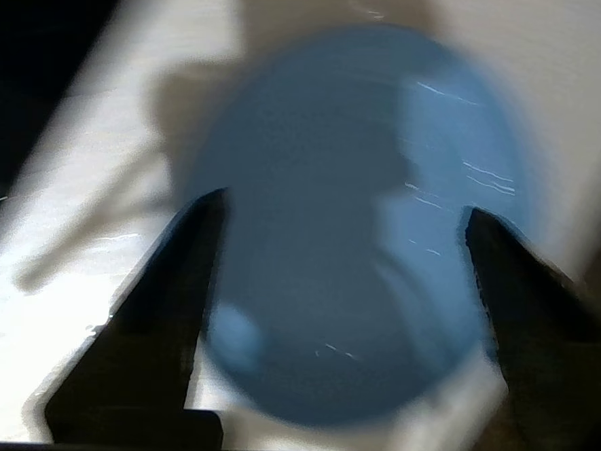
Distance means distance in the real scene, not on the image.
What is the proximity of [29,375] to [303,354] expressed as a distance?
0.440ft

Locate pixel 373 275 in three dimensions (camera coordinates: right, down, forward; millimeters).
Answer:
(43, 29, 254)

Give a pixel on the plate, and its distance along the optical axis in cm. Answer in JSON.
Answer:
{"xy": [343, 128], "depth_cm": 23.4}

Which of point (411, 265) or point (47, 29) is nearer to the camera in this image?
point (47, 29)

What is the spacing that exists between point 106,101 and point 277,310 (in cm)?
13.1

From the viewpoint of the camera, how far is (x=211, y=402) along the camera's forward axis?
23.5cm

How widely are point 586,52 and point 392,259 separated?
0.609ft

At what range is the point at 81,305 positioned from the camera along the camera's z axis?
0.209 meters

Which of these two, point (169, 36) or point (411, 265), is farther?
point (411, 265)

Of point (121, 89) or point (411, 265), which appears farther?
point (411, 265)

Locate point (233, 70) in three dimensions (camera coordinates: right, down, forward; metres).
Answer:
(-0.032, -0.074, 0.211)

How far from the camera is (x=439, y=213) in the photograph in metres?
0.260

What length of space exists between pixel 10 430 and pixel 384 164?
22.9 centimetres

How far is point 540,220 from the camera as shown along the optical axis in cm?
28.6

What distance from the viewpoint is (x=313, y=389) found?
0.243 metres

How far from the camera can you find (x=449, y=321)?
265mm

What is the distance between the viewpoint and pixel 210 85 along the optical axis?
20.9 cm

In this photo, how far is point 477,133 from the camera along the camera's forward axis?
25.5cm
